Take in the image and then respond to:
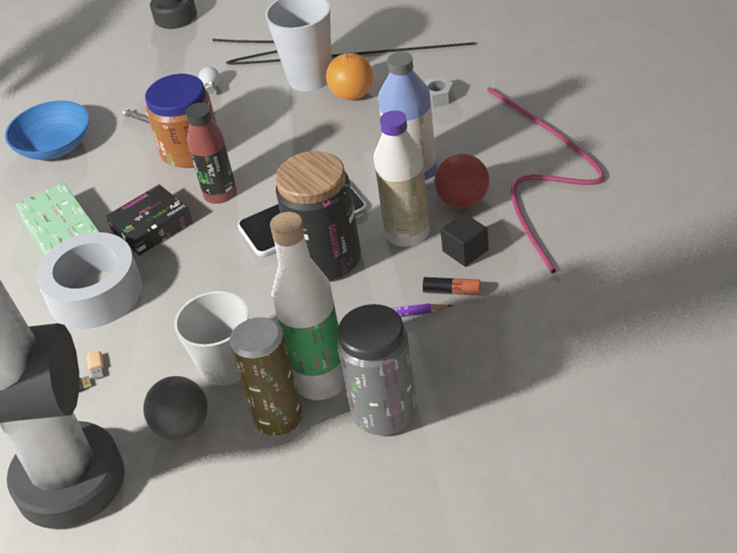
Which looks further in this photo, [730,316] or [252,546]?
[730,316]

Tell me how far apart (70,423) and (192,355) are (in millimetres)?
164

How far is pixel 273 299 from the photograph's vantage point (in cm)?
114.1

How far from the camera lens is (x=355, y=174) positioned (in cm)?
148.2

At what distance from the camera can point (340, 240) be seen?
1307 millimetres

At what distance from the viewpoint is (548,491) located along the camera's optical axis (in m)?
1.11

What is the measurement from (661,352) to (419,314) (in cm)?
26.8

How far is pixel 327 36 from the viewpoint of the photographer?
1577 millimetres

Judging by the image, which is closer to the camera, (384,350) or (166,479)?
(384,350)

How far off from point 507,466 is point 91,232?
60.2 centimetres

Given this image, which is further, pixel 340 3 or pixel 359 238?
pixel 340 3

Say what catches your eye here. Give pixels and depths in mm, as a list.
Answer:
- battery (451, 286): 1299 mm
- bottle (209, 155): 1418 mm

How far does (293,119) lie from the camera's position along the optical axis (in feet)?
5.19

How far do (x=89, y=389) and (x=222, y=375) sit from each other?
0.515ft

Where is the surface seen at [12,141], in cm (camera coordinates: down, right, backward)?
(-18.7, -49.2, -158.2)

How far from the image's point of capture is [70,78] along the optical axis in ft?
5.64

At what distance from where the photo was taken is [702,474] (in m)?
1.10

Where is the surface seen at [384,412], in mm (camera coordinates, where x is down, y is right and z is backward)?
(137, 16, -1149)
